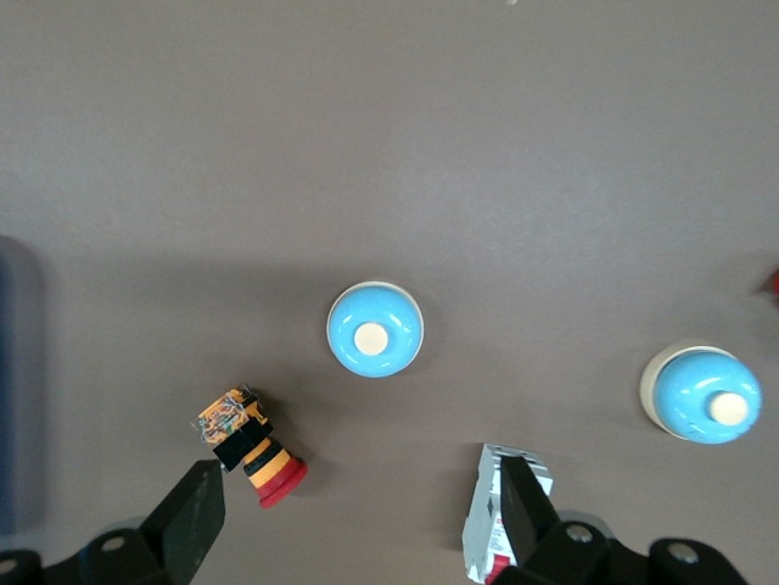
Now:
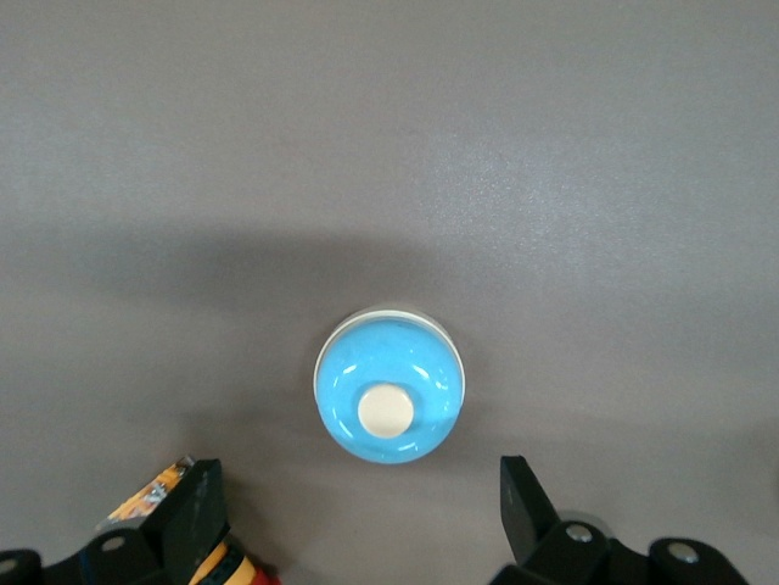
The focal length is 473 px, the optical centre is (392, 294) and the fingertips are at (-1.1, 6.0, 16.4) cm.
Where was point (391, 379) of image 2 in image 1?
[374, 320]
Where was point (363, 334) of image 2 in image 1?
[356, 296]
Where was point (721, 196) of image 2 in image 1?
[585, 204]
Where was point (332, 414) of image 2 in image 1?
[339, 347]
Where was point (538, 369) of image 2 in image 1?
[474, 320]
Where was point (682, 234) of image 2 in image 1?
[561, 229]
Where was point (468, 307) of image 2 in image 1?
[425, 280]
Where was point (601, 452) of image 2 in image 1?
[518, 374]
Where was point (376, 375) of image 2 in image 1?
[365, 319]
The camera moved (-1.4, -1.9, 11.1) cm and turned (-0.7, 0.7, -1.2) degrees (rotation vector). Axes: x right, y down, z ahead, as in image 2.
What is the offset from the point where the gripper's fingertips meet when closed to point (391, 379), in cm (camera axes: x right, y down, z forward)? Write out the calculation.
Match in image 1: (374, 320)
Lens distortion: small
Corrected for the turn = (374, 320) rotated by (0.7, -0.7, 1.2) degrees = (368, 314)
Shift in y = 314 - 379 = -65 px
Pixels from centre = 314 - 294 = 20 px
Depth = (focal length * move down - pixels from centre * move ahead) / shift = (473 * (-1.9) - 20 * 11.1) / (-65) = (-898.7 - 222) / (-65) = -1120.7 / (-65) = 17.2 cm
Right of the camera = (x - centre x) * depth / focal length = (391 - 392) * 17.2 / 473 = 0.0 cm
Down from the camera = (y - centre y) * depth / focal length = (379 - 294) * 17.2 / 473 = 3.1 cm
From the fingertips = (right, down, depth) - fingertips = (0.0, 3.1, 17.2) - (-1.1, 6.0, 16.4) = (1.1, -2.9, 0.8) cm
Would the fingertips close on that exact spot? no
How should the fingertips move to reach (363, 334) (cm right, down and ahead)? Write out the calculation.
Match in image 1: (356, 296)
Lens distortion: small
Corrected for the turn = (356, 296) rotated by (0.7, -0.7, 1.2) degrees = (350, 289)
Shift in y = 289 - 334 = -45 px
Pixels from centre = 289 - 294 = -5 px
Depth = (focal length * move down - pixels from centre * move ahead) / shift = (473 * (-1.9) - (-5) * 11.1) / (-45) = (-898.7 - (-55.5)) / (-45) = -843.2 / (-45) = 18.7 cm
Right of the camera = (x - centre x) * depth / focal length = (363 - 392) * 18.7 / 473 = -1.1 cm
Down from the camera = (y - centre y) * depth / focal length = (334 - 294) * 18.7 / 473 = 1.6 cm
From the fingertips = (right, down, depth) - fingertips = (-1.1, 1.6, 18.7) - (-1.1, 6.0, 16.4) = (0.0, -4.4, 2.3) cm
Would the fingertips close on that exact spot? no
